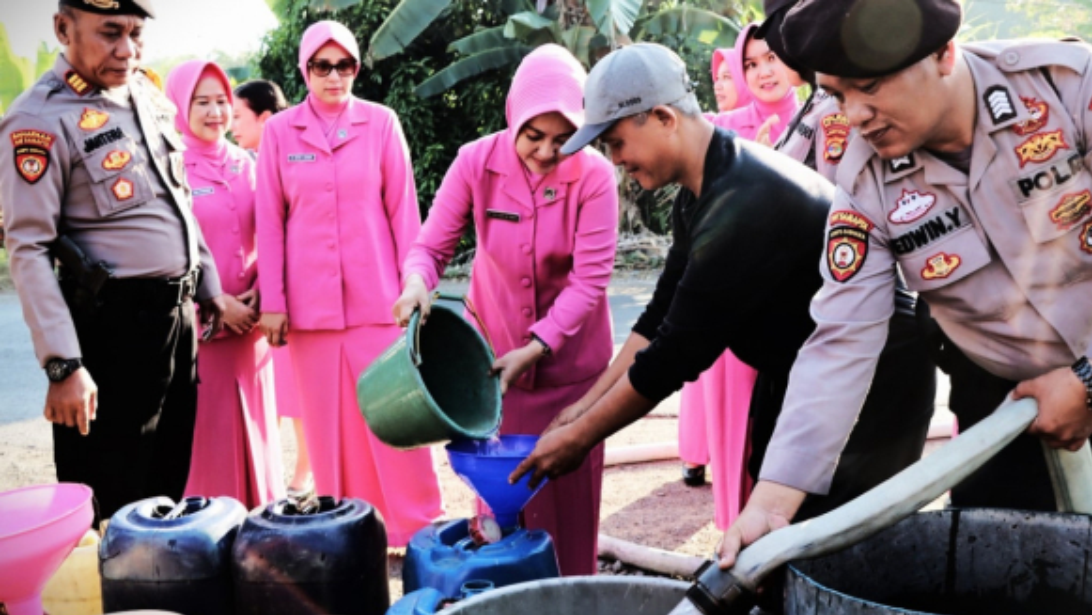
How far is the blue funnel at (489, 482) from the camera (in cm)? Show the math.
Edges: (446, 446), (544, 485)
Physical size ≈ 27.2 cm
Size in pixels = √((544 − 446)² + (485 − 446)²) = 105 px
Focal length ≈ 1060 px
Distance = focal length × physical size / size in pixels = 1060 × 27.2 / 105 = 274.6 cm
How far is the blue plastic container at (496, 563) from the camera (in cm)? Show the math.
Edges: (402, 569), (552, 537)
Physical size ≈ 38.2 cm
Size in pixels = √((552 − 402)² + (569 − 537)²) = 153 px
Distance = focal length × physical size / size in pixels = 1060 × 38.2 / 153 = 264.7 cm
